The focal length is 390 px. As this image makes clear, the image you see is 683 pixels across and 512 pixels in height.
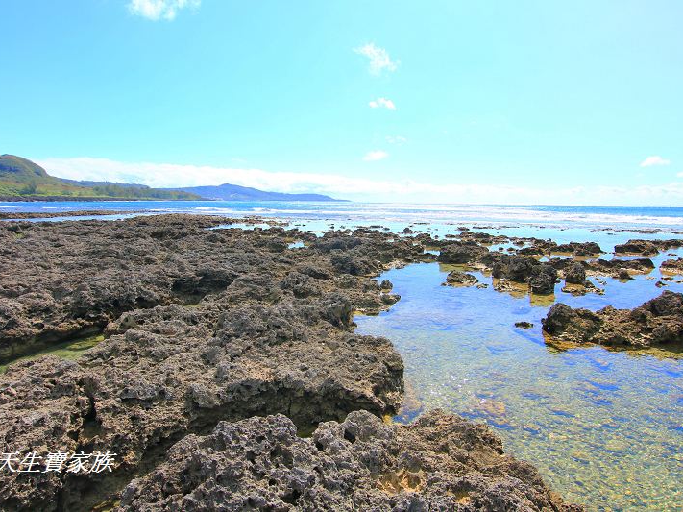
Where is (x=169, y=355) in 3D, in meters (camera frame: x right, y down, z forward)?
(-3.72, 2.16, 8.51)

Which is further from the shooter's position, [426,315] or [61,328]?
[426,315]

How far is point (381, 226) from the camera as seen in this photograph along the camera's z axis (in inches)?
2342

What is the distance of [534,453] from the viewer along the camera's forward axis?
7.22m

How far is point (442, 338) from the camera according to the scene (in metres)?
12.9

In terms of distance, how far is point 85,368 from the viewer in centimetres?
804

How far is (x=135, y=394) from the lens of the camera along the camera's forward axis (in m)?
6.82

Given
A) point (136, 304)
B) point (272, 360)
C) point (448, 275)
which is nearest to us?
point (272, 360)

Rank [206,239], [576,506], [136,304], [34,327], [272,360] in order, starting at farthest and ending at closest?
[206,239] → [136,304] → [34,327] → [272,360] → [576,506]

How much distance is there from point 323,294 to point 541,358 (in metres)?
7.70

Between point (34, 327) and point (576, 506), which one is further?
point (34, 327)

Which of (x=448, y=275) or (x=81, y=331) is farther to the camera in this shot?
(x=448, y=275)

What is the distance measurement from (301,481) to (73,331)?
9.89 meters

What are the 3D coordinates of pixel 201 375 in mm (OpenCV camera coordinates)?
(-2761, 2347, 7751)

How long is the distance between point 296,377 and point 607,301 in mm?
16830

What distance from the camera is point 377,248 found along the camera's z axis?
98.5 ft

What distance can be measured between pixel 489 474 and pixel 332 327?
257 inches

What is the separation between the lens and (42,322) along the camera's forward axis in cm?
1109

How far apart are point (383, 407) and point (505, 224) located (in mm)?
68952

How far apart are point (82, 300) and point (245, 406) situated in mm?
7818

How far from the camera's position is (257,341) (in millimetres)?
9276

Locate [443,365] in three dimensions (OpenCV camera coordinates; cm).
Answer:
(278, 299, 1080)

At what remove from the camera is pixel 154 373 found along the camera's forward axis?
764 centimetres
